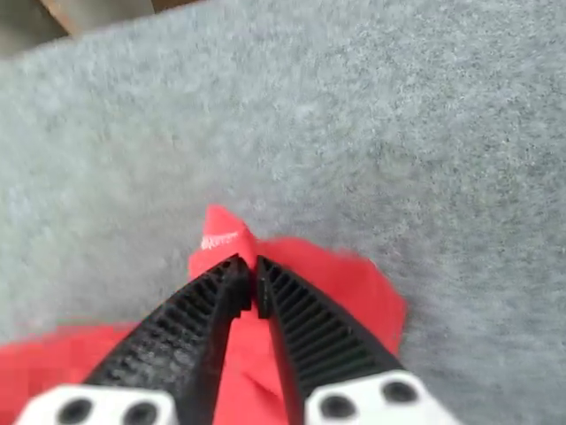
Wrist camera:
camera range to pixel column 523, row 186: 207 millimetres
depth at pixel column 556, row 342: 191 millimetres
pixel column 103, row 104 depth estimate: 307 millimetres
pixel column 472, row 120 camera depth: 221 millimetres
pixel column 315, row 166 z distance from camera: 245 millimetres
